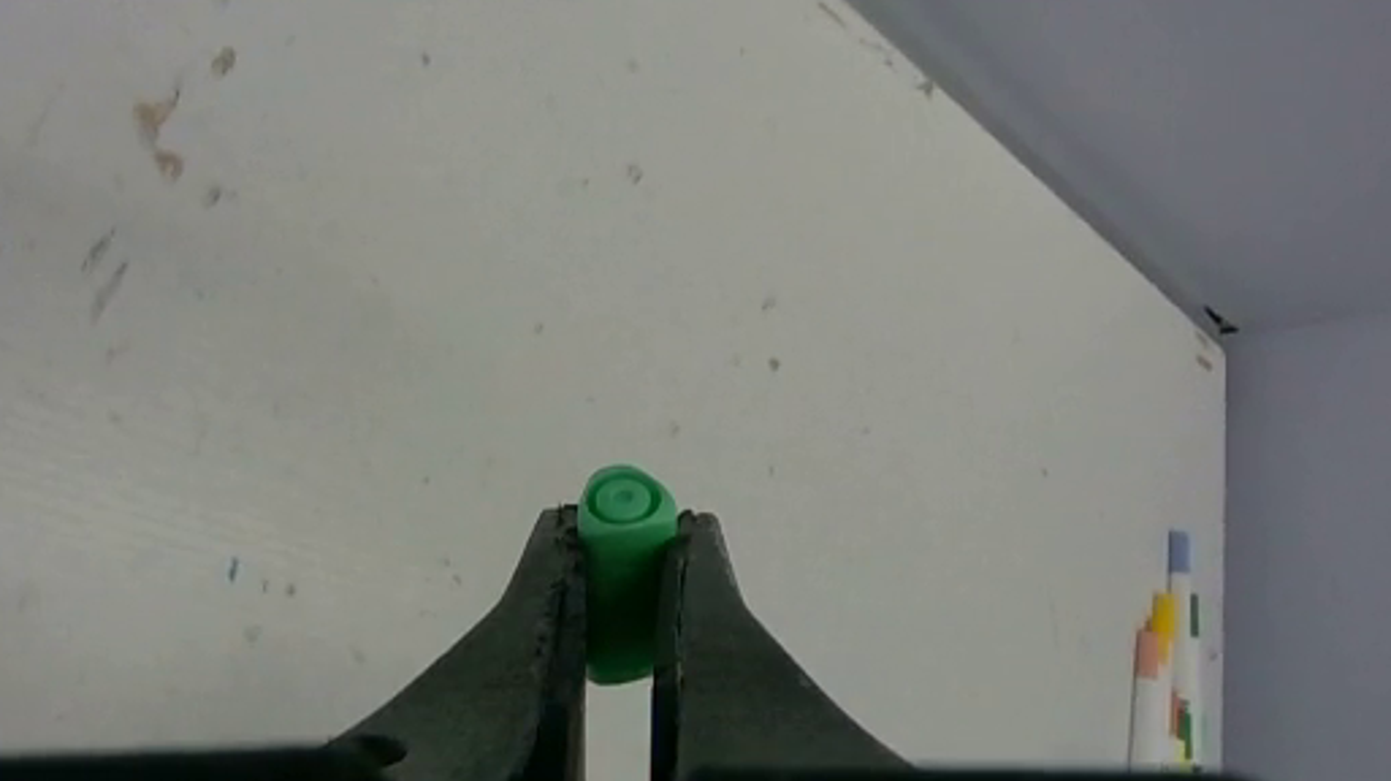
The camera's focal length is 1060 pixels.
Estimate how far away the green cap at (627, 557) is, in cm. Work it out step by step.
Actual size ≈ 2.6 cm
Endpoints: (627, 467), (627, 682)
Apparent size = 682 - 467 = 215 px
Distance = focal length · actual size / apparent size = 1060 · 2.6 / 215 = 12.8 cm
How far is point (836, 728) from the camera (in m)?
0.080
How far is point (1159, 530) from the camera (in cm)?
74.1
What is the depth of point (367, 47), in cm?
35.2
